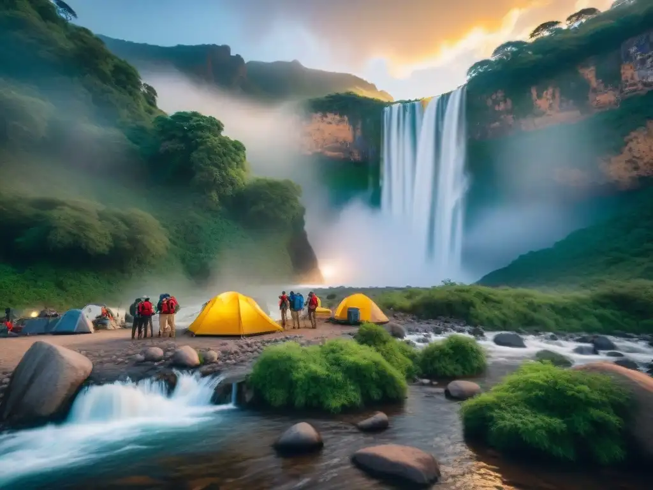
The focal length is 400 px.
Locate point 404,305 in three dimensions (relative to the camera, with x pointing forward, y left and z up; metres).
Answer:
(24.09, -4.67, -3.64)

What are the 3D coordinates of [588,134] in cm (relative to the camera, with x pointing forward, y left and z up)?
(4416, -2872, 1204)

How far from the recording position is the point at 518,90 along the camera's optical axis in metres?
49.0

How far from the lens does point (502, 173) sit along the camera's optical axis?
51281mm

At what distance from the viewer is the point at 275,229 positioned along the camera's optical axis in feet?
147

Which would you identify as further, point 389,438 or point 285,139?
point 285,139

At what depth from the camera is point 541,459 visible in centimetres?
619

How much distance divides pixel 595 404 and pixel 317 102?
64.6 metres

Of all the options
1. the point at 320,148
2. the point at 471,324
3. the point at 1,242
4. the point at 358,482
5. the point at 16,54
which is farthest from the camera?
the point at 320,148

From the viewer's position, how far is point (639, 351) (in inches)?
669

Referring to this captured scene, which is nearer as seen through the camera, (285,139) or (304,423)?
(304,423)

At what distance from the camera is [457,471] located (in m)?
5.89

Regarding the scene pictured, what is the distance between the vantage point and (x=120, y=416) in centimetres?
861

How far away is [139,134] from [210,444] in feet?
135

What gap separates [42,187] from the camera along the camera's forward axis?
1166 inches

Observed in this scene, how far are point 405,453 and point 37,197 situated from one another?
30285 millimetres

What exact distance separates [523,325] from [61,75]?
43.4 m

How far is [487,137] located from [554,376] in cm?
5088

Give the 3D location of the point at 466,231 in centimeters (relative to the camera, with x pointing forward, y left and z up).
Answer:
(5200, -1804, 177)

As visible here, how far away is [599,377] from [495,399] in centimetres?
170

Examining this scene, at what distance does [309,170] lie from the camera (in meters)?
67.6

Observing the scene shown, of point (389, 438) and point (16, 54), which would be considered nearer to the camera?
point (389, 438)

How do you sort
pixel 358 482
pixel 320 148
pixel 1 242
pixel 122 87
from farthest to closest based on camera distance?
1. pixel 320 148
2. pixel 122 87
3. pixel 1 242
4. pixel 358 482
